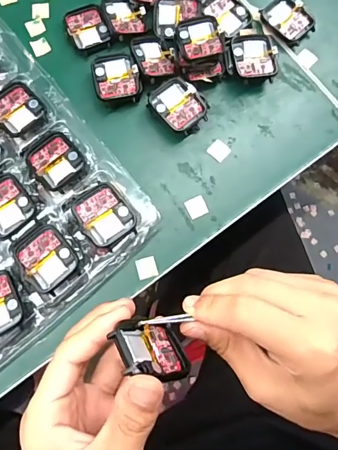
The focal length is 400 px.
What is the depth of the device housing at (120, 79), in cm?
34.8
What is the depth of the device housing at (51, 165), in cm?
31.2
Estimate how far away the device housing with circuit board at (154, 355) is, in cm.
23.2
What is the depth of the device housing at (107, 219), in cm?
29.9
